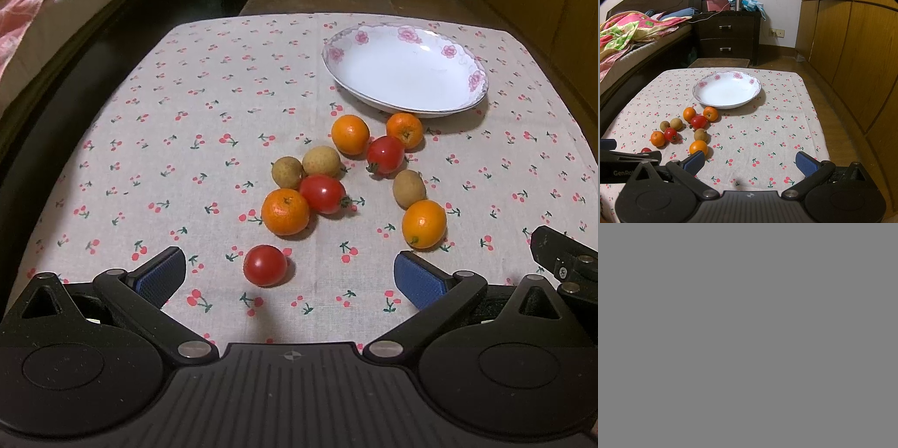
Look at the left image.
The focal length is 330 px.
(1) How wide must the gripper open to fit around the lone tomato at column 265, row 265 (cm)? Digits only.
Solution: 2.9
